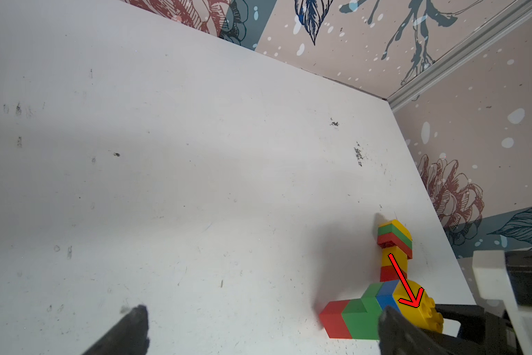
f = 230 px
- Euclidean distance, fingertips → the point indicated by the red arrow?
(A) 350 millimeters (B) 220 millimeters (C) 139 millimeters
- B
